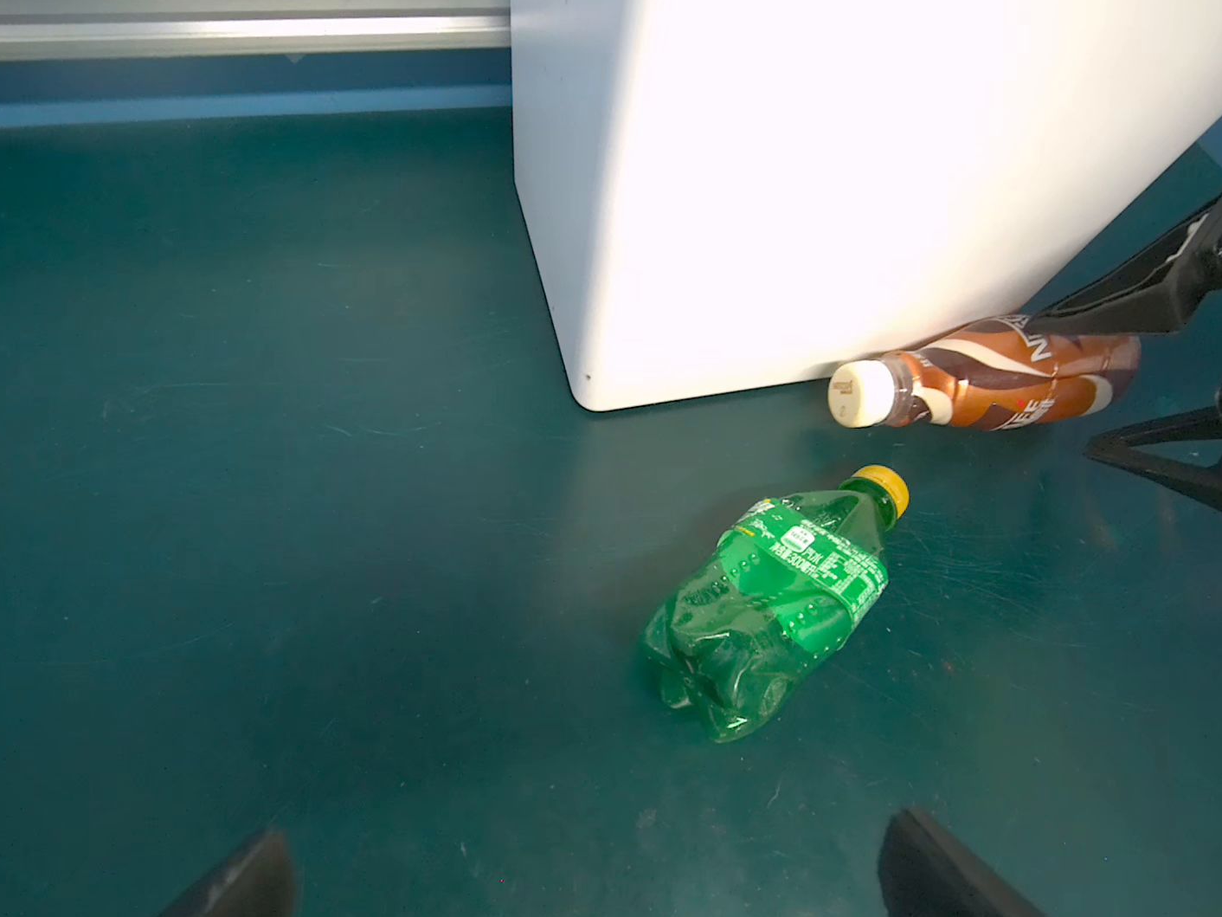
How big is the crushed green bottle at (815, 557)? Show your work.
True span ≈ 15.7 cm
Endpoints: (668, 705), (897, 476)
Apparent span = √((897 − 668)² + (705 − 476)²) = 324 px
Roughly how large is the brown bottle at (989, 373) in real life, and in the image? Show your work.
True span ≈ 15.6 cm
Endpoints: (833, 373), (1134, 373)
Apparent span = 1134 − 833 = 301 px
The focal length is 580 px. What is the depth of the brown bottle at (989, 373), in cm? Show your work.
Distance from the camera = focal length × true span ÷ apparent span = 580 × 15.6 ÷ 301 = 30.1 cm
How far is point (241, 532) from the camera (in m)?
0.270
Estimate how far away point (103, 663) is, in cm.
24.1
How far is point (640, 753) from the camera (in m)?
0.250
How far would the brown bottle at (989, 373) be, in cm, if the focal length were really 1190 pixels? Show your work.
Distance from the camera = focal length × true span ÷ apparent span = 1190 × 15.6 ÷ 301 = 61.7 cm
